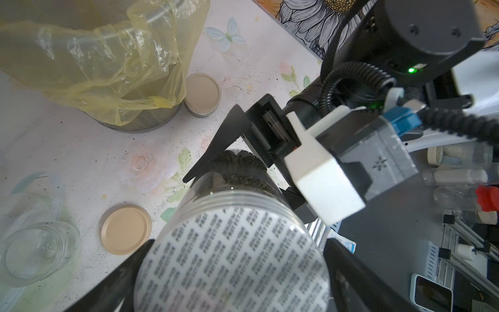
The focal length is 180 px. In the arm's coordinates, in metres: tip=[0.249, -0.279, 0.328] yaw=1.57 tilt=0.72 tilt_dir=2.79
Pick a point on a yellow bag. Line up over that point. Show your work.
Yellow bag: pixel (111, 70)
Spot straight below the gripper: (244, 250)
Error right in the picture ≈ -0.096 m
Error up in the picture ≈ 0.120 m
Picture right, in the arm's axes = (cos(yaw), sin(yaw)) = (cos(1.57), sin(1.57)) = (0.001, 1.000)
Picture up, in the arm's axes = (-sin(yaw), cos(yaw)) = (-1.000, 0.001)
Move = error right × picture right + error up × picture up = -0.096 × (0.001, 1.000) + 0.120 × (-1.000, 0.001) = (-0.120, -0.096) m
New position = tip + move = (0.249, -0.279) + (-0.120, -0.096) = (0.129, -0.375) m
Distance to move = √((-0.120)² + (-0.096)²) = 0.154 m
Lined up before the move (within 0.02 m)? 0.154 ≥ 0.02, so no
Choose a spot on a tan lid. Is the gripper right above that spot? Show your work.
Tan lid: pixel (125, 232)
Spot straight below the gripper: (244, 250)
Error right in the picture ≈ -0.143 m
Error up in the picture ≈ -0.042 m (measured parallel to the ground, though from here the point appears above the landing spot)
Picture right, in the arm's axes = (cos(yaw), sin(yaw)) = (cos(1.57), sin(1.57)) = (0.001, 1.000)
Picture up, in the arm's axes = (-sin(yaw), cos(yaw)) = (-1.000, 0.001)
Move = error right × picture right + error up × picture up = -0.143 × (0.001, 1.000) + (-0.042) × (-1.000, 0.001) = (0.042, -0.143) m
New position = tip + move = (0.249, -0.279) + (0.042, -0.143) = (0.291, -0.422) m
Distance to move = √(0.042² + (-0.143)²) = 0.149 m
Lined up (within 0.02 m)? 0.149 ≥ 0.02, so no
